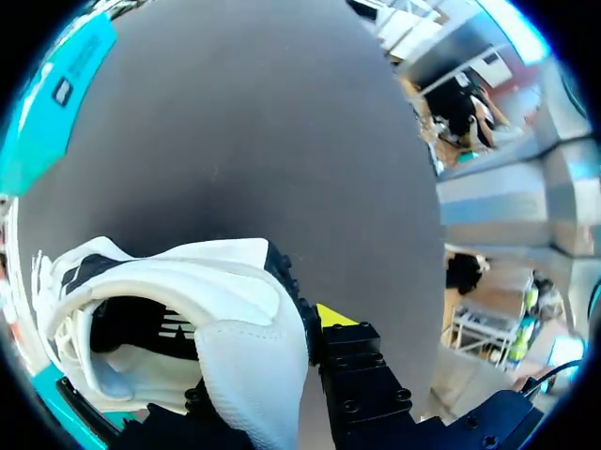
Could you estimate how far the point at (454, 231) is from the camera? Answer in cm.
50.8

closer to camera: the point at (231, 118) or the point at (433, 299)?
point at (231, 118)

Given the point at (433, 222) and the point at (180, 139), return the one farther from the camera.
point at (433, 222)

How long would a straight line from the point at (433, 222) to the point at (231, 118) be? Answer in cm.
34.2

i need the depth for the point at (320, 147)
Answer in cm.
23.4

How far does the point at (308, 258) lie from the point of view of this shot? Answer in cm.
22.7

